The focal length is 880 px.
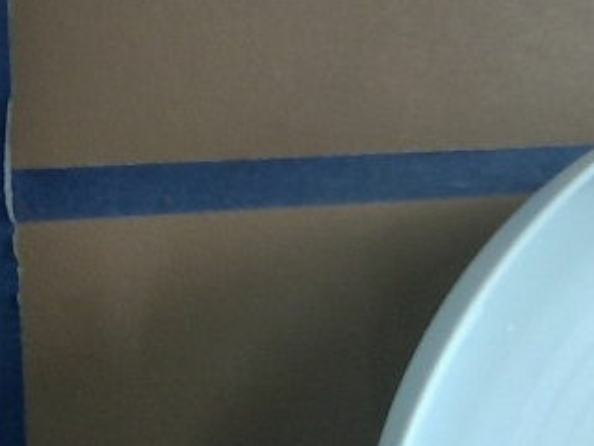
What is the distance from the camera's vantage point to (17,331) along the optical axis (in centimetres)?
17.4

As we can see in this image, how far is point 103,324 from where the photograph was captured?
0.584ft

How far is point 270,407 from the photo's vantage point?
189 mm

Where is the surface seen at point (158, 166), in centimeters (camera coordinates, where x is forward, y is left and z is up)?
(17.5, 2.8, 1.1)

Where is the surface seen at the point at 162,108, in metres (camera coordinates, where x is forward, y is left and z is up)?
(0.173, 0.027, 0.023)

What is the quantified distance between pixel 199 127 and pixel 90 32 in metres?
0.028

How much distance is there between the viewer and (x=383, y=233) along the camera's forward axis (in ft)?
0.616

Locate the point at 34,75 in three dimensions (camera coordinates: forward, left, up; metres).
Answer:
(0.167, 0.051, 0.028)

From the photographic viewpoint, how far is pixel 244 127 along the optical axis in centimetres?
17.7

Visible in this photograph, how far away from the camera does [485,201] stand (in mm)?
192

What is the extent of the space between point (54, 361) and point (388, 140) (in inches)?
3.21

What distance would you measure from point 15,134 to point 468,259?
9.9 centimetres

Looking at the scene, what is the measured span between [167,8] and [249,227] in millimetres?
47

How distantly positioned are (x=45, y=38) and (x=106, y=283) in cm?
5.0

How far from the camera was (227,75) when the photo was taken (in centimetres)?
17.5

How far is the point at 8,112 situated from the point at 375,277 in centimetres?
8.2

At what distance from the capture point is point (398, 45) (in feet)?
0.596

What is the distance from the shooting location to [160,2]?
0.557 ft
